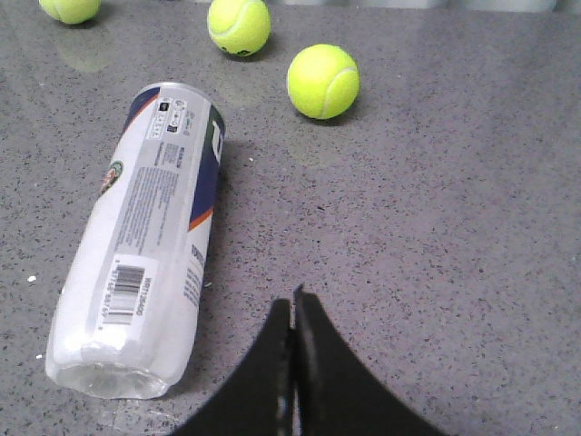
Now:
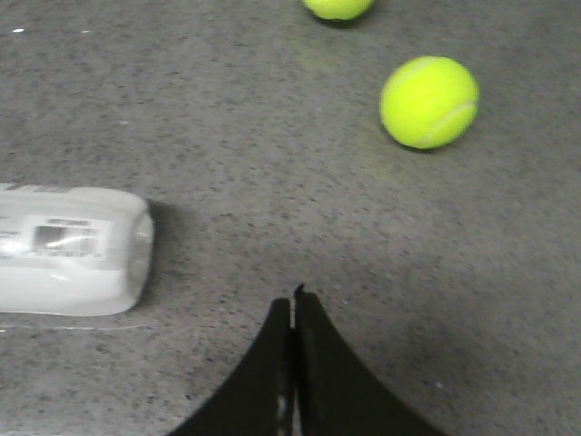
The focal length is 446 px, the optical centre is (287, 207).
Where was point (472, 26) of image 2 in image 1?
[355, 50]
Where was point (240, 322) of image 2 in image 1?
hidden
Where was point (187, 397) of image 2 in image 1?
hidden
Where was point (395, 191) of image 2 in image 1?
[314, 152]
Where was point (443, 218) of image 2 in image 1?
[359, 165]
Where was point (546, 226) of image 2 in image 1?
[446, 159]
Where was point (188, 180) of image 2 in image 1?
hidden
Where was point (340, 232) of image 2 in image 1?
[272, 184]
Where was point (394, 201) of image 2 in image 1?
[315, 159]
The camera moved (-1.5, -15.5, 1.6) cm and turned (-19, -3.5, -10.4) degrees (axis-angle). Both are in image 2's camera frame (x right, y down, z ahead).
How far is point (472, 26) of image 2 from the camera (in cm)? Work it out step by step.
Same point in image 1: (355, 50)
Lens distortion: small
Corrected for the turn = (355, 50) rotated by (19, 3.5, 10.4) degrees = (448, -127)
Disparity in y = -127 − 26 = -153 px
Pixels from centre = -127 − 207 = -334 px
Depth = (focal length × move down − pixels from centre × move ahead) ÷ disparity = (446 × (-15.5) − (-334) × 1.6) ÷ (-153) = (-6913 − (-534.4)) ÷ (-153) = -6378.6 ÷ (-153) = 41.7 cm
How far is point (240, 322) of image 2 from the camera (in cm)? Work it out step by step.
Same point in image 1: hidden, so can't triangulate
Estimated depth ≈ 29.6 cm
